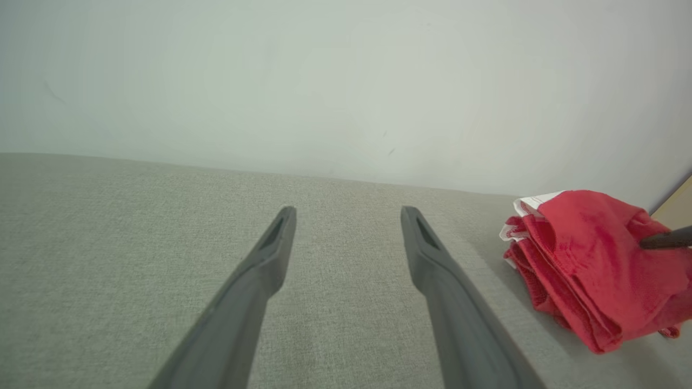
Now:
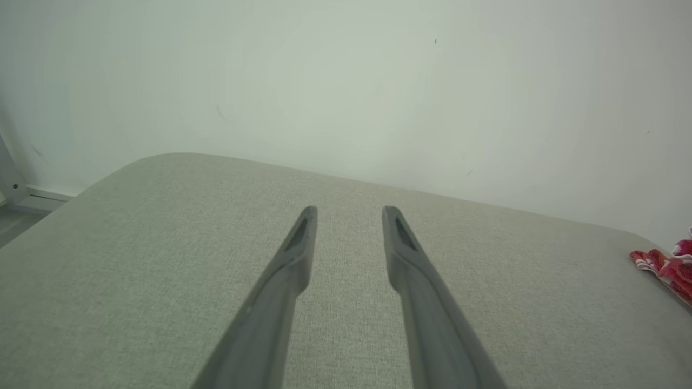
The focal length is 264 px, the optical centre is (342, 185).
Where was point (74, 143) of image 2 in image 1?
out of view
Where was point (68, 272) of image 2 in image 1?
out of view
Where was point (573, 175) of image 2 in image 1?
[491, 147]
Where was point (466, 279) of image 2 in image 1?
[379, 302]
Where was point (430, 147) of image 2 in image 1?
[344, 126]
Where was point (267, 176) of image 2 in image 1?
[104, 180]
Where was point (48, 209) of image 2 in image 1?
out of view
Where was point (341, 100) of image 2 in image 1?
[226, 69]
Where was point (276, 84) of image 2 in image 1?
[127, 47]
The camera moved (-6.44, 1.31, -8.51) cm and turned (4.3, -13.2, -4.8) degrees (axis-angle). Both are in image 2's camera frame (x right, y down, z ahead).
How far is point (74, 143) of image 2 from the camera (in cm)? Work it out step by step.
Match in image 1: out of view, so can't triangulate
Depth by eye ≈ 57.0 cm
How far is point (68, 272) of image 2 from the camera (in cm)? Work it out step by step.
Match in image 1: out of view, so can't triangulate
Depth by eye ≈ 21.0 cm
